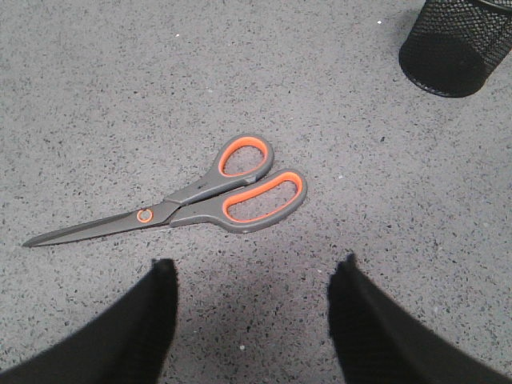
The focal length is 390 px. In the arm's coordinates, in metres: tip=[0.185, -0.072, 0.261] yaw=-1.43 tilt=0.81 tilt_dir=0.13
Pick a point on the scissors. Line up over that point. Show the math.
Scissors: pixel (200, 198)
Where the gripper would land: (241, 332)
Gap right in the picture ≈ -0.034 m
Gap up in the picture ≈ 0.090 m
Picture right, in the arm's axes = (cos(yaw), sin(yaw)) = (cos(-1.43), sin(-1.43)) = (0.140, -0.990)
Picture up, in the arm's axes = (-sin(yaw), cos(yaw)) = (0.990, 0.140)
Move = gap right * picture right + gap up * picture up = -0.034 * (0.140, -0.990) + 0.090 * (0.990, 0.140) = (0.084, 0.046) m
New position = tip + move = (0.185, -0.072) + (0.084, 0.046) = (0.269, -0.026) m
Length of the move = sqrt(0.084^2 + 0.046^2) = 0.096 m
Lined up before moving (within 0.02 m)? 0.096 >= 0.02, so no
